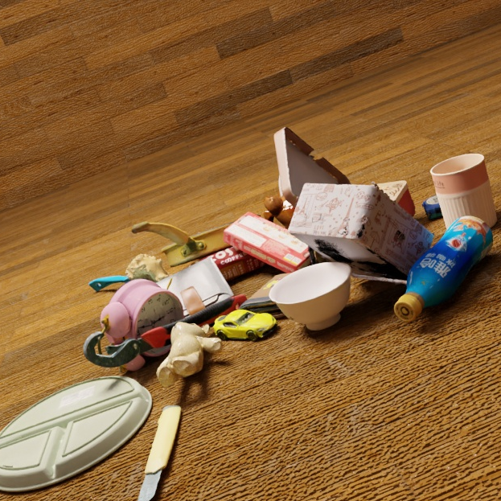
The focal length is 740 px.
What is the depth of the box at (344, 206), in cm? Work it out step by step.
Edge pixels: (274, 142), (432, 241)
Physical size: about 26.7 cm
Size in the image = sqrt((432 - 274)^2 + (241 - 142)^2) = 186 px
Distance = focal length * physical size / size in the image = 740 * 26.7 / 186 = 106.2 cm
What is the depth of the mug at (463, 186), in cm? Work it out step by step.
Edge pixels: (475, 153), (491, 228)
Physical size: about 12.0 cm
Size in the image = sqrt((491 - 475)^2 + (228 - 153)^2) = 77 px
Distance = focal length * physical size / size in the image = 740 * 12.0 / 77 = 115.3 cm
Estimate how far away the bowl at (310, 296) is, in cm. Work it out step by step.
Edge pixels: (268, 296), (349, 296)
Physical size: about 11.1 cm
Size in the image = 349 - 268 = 81 px
Distance = focal length * physical size / size in the image = 740 * 11.1 / 81 = 101.4 cm
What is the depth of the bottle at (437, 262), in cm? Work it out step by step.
Edge pixels: (481, 219), (399, 318)
Physical size: about 17.0 cm
Size in the image = sqrt((481 - 399)^2 + (318 - 219)^2) = 129 px
Distance = focal length * physical size / size in the image = 740 * 17.0 / 129 = 97.5 cm
